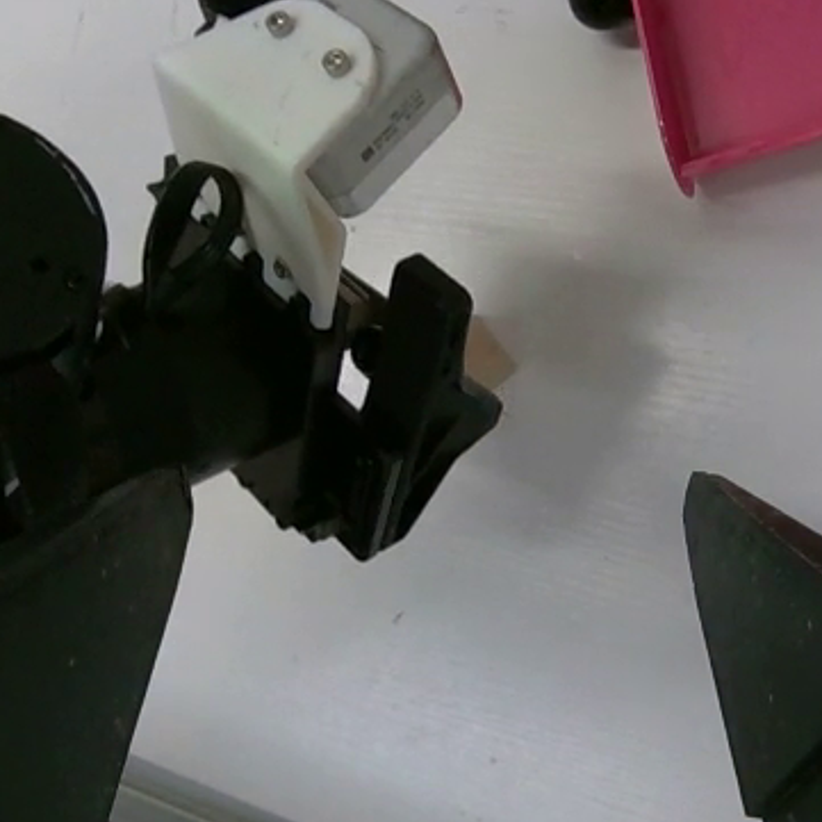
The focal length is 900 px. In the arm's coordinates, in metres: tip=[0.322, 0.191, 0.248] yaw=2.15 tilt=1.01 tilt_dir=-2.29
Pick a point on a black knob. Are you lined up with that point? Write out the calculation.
Black knob: pixel (599, 1)
Going straight down, the gripper lands at: (676, 473)
Error right in the image ≈ -0.020 m
Error up in the image ≈ 0.184 m
Image right, in the arm's axes = (cos(yaw), sin(yaw)) = (cos(2.15), sin(2.15)) = (-0.547, 0.837)
Image up, in the arm's axes = (-sin(yaw), cos(yaw)) = (-0.837, -0.547)
Move = error right * image right + error up * image up = -0.020 * (-0.547, 0.837) + 0.184 * (-0.837, -0.547) = (-0.143, -0.117) m
New position = tip + move = (0.322, 0.191) + (-0.143, -0.117) = (0.179, 0.074) m
Distance to move = sqrt((-0.143)^2 + (-0.117)^2) = 0.185 m
Lined up (within 0.02 m)? 0.185 >= 0.02, so no
